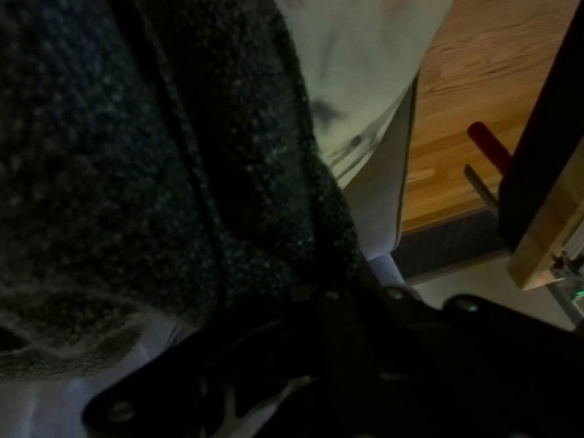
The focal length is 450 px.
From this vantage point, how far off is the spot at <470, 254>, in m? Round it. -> 2.09 m or so.
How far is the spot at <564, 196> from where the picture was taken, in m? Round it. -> About 0.37 m.
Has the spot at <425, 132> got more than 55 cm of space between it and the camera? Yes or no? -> yes
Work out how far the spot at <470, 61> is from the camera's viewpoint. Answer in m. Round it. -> Its depth is about 1.19 m.
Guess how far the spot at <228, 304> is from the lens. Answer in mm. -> About 122 mm.
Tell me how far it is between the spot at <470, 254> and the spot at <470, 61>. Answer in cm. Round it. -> Approximately 112 cm.
